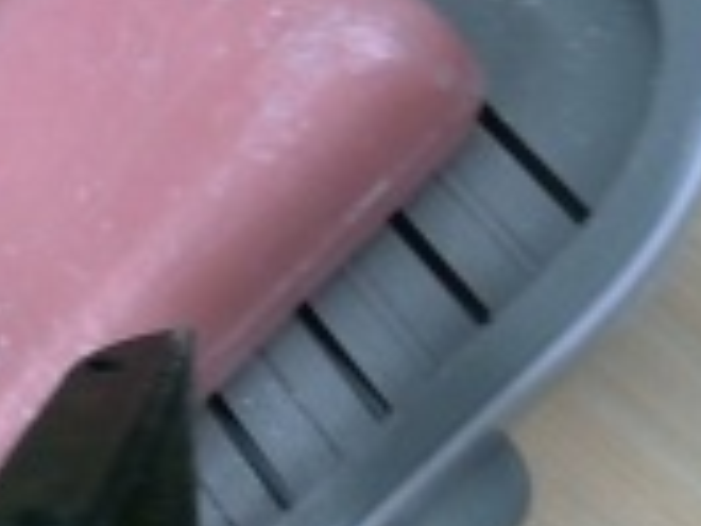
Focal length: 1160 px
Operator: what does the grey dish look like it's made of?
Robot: grey plastic
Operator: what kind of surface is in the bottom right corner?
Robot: it looks like a light, wood-grain surface.
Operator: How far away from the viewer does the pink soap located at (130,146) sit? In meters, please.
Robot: 0.153
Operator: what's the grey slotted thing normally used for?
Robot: it's normally used to hold a bar of soap and let the water drain off.
